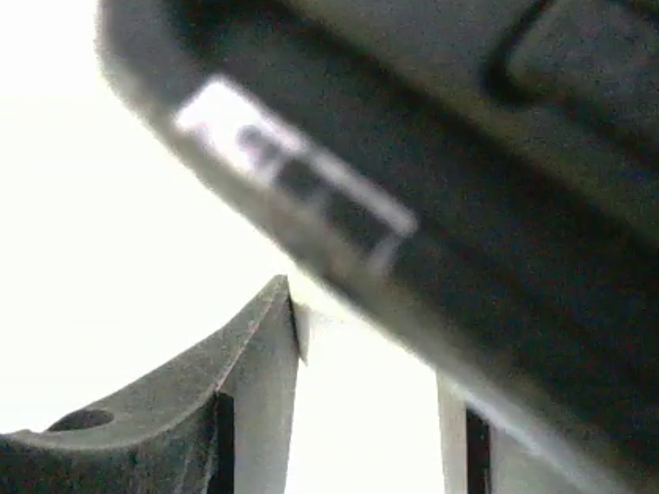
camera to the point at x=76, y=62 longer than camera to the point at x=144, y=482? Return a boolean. true
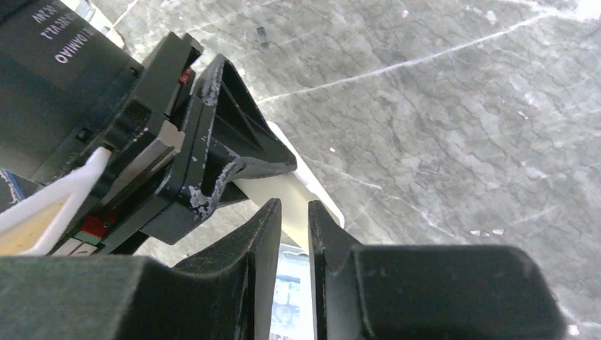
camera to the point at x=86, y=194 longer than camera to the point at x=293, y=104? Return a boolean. false
